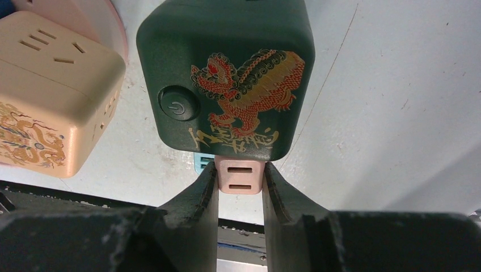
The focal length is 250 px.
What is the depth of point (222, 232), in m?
0.355
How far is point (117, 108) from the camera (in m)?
0.199
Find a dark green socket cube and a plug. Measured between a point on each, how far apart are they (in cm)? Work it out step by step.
Dark green socket cube: pixel (226, 49), depth ≈ 7.4 cm
Plug: pixel (45, 111), depth ≈ 9.4 cm
Difference across the image ≈ 7.3 cm
Depth difference = 9.4 - 7.4 = 2.0 cm
Total distance = √(difference across the image² + depth difference²) = √(7.3² + 2.0²) = 7.6 cm
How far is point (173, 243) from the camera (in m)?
0.050
